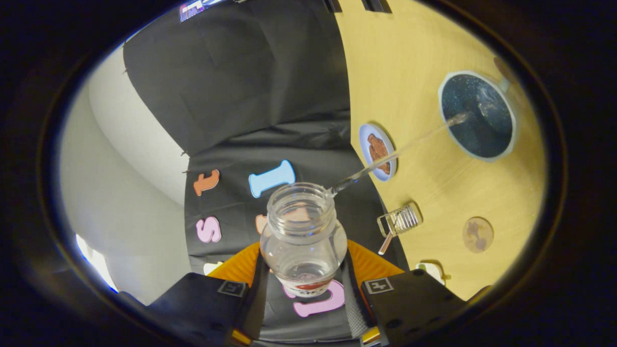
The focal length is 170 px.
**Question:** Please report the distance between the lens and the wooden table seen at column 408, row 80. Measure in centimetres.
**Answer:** 22.0 centimeters

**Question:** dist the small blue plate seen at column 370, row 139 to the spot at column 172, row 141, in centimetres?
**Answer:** 158.6 centimeters

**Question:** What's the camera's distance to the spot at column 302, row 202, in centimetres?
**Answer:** 9.7 centimeters

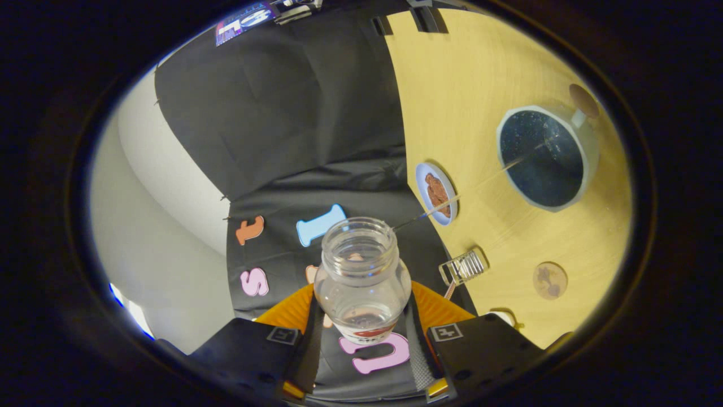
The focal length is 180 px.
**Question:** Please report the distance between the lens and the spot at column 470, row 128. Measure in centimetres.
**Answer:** 25.1 centimeters

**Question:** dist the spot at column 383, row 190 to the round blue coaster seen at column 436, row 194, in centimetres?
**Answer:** 49.0 centimeters

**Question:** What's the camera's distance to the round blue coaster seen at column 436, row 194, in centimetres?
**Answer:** 50.0 centimeters

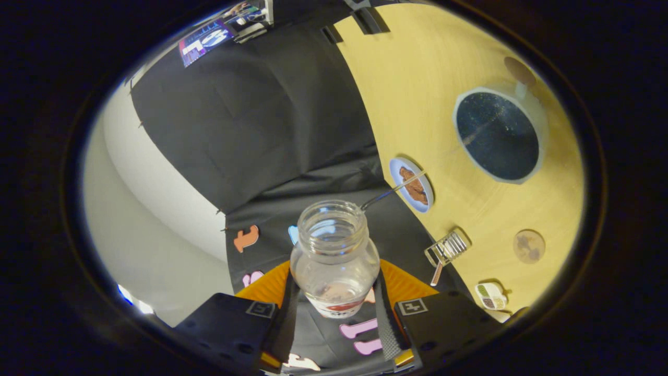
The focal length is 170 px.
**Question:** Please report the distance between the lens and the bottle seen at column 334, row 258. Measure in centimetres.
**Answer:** 8.8 centimeters

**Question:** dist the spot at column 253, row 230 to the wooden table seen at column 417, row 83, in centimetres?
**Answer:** 130.6 centimeters

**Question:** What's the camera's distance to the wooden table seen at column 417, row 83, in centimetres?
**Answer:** 21.5 centimeters

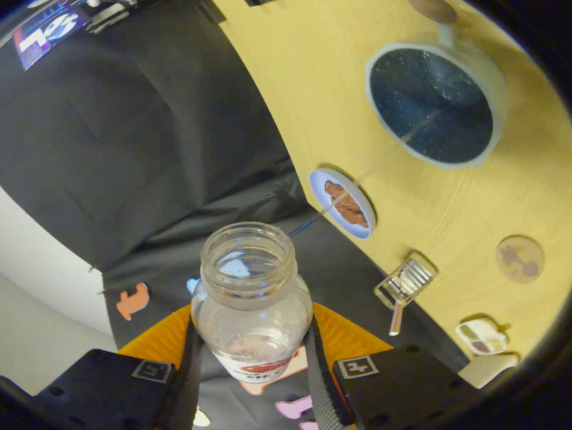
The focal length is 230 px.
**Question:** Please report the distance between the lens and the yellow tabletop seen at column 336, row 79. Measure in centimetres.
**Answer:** 25.8 centimeters

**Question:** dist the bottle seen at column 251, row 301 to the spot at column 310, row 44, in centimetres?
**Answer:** 33.7 centimeters

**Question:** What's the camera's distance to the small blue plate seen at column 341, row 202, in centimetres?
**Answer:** 52.8 centimeters

